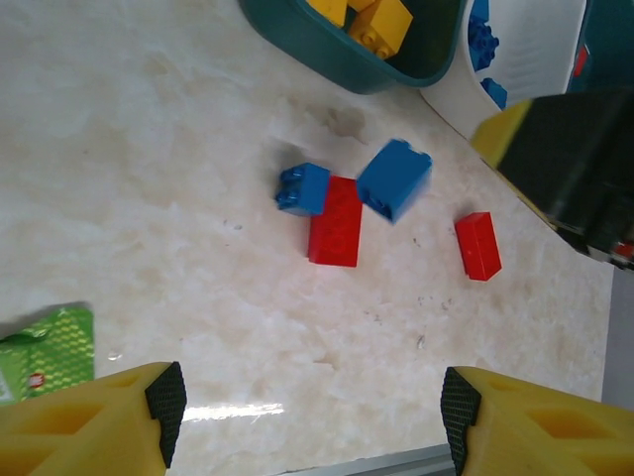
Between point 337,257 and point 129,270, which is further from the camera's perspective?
point 337,257

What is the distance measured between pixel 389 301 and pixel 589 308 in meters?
0.43

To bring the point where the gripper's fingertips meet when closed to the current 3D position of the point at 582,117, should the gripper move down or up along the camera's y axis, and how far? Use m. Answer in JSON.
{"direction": "up", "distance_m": 0.087}

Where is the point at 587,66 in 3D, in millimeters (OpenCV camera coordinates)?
(393, -247, 546)

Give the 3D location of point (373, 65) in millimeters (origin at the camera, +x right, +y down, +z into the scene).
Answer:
(40, -111, 247)

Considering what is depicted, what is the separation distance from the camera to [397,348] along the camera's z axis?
1.165 ft

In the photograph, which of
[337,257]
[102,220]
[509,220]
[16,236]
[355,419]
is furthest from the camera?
[509,220]

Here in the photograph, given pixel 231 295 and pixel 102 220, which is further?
pixel 231 295

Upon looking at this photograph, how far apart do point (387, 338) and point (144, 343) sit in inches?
8.12

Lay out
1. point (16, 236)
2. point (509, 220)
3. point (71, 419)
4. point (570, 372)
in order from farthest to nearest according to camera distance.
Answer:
point (570, 372) → point (509, 220) → point (16, 236) → point (71, 419)

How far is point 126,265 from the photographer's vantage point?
227 mm

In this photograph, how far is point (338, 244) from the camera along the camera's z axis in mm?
285

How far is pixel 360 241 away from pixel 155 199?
16.6 cm

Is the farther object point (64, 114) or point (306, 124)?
point (306, 124)

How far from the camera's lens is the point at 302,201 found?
0.855 feet

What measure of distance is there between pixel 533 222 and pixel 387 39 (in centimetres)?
32.2

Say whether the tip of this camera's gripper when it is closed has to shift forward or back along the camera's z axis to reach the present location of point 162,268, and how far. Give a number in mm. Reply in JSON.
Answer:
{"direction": "forward", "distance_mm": 145}

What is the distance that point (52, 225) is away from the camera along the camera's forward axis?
0.21m

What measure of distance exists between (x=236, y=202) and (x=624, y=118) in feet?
0.69

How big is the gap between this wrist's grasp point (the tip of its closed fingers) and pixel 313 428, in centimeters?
23.9

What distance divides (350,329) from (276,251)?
9.6 cm

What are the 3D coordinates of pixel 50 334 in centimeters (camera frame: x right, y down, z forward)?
(-13.6, 4.9, 20.1)

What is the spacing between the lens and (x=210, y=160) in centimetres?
25.4

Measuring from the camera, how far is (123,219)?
22.6cm

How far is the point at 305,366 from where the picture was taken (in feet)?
0.98

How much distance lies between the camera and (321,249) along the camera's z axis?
0.918 feet

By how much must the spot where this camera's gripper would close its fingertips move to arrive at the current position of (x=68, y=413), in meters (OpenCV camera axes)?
(-0.045, -0.003, -0.023)
